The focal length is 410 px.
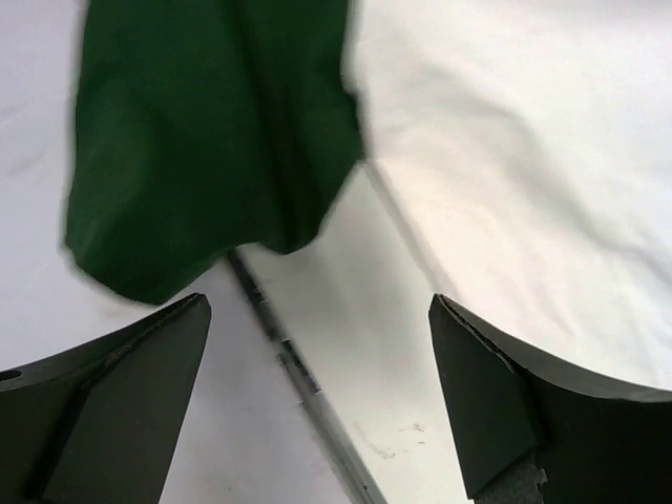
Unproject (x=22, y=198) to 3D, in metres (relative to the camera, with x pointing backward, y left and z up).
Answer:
(-0.237, 0.183, 0.035)

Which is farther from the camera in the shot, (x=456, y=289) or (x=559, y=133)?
(x=456, y=289)

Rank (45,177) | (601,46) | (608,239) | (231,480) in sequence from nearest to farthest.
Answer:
(601,46) < (608,239) < (45,177) < (231,480)

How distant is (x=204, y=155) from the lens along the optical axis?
189 mm

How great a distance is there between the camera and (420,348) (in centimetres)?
23.7

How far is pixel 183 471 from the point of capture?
286 mm

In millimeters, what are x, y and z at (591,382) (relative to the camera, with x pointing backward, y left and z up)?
(-72, -45, -22)

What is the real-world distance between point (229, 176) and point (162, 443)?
0.401 feet

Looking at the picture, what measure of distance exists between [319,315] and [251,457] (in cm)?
11.5

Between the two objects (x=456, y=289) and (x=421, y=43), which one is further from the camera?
(x=456, y=289)

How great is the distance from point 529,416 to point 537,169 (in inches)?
6.07

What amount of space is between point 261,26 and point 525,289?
0.601 ft

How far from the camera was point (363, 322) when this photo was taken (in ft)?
0.777

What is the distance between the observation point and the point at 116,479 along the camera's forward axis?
0.088 meters

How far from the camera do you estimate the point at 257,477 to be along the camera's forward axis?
10.95 inches

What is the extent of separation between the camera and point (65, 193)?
9.12 inches

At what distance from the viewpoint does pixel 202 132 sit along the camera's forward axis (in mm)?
189

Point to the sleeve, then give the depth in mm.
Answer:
[210, 147], 190 mm
